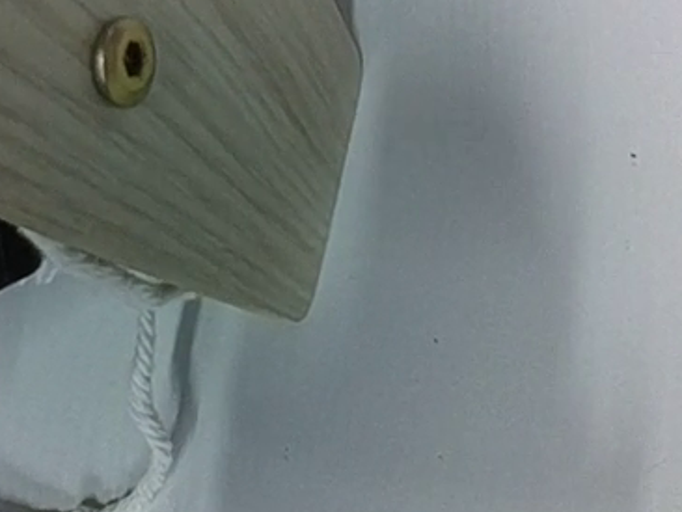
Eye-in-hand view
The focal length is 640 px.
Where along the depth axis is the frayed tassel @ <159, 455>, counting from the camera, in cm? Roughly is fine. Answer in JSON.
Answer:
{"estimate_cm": 16}
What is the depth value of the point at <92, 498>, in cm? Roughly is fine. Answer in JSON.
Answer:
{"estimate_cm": 16}
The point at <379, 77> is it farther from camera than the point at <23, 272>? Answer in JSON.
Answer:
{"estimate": true}
